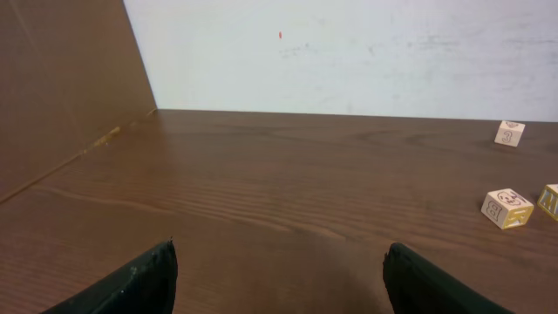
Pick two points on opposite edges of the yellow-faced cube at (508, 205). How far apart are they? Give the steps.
True size ≈ 4.0 cm
Opposite edges: (496, 224), (516, 193)
Size in pixels = √((516 - 496)² + (224 - 193)²) = 37 px
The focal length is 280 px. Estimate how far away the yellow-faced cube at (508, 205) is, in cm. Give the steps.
Depth = focal length · true size / size in pixels = 280 · 4.0 / 37 = 30.3 cm
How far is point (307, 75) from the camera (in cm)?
59.0
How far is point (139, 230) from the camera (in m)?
0.357
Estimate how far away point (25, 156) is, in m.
0.479
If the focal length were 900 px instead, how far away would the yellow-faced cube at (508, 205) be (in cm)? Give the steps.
Depth = focal length · true size / size in pixels = 900 · 4.0 / 37 = 97.3 cm
